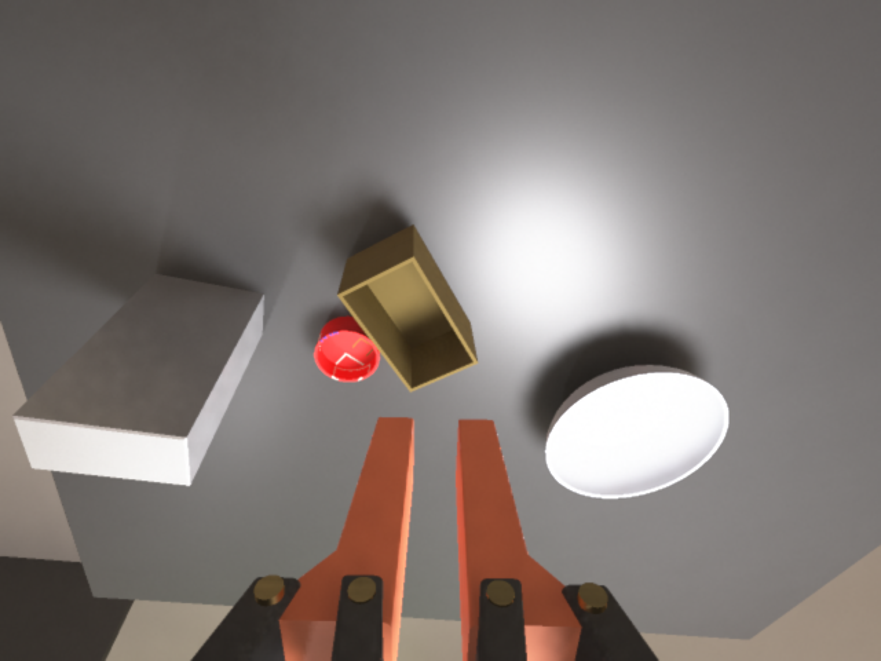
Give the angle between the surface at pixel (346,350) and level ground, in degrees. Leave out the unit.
0
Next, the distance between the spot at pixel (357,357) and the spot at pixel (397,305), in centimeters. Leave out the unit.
4.5
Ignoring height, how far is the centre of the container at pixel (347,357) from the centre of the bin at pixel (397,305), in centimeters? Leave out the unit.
5.2
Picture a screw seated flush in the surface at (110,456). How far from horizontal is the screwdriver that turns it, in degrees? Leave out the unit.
90
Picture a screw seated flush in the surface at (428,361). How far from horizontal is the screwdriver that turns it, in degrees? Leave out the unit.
0
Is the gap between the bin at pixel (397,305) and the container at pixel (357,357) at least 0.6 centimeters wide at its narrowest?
yes
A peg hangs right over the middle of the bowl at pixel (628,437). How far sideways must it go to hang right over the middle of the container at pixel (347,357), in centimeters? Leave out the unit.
19.4
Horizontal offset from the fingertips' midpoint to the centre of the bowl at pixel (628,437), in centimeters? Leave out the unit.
18.6
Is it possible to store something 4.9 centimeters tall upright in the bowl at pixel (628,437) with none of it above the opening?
no
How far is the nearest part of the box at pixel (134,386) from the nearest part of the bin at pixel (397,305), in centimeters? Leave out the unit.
5.3
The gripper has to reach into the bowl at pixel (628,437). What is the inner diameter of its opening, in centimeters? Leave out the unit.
11.4
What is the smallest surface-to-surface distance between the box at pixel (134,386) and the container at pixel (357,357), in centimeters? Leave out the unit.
3.3
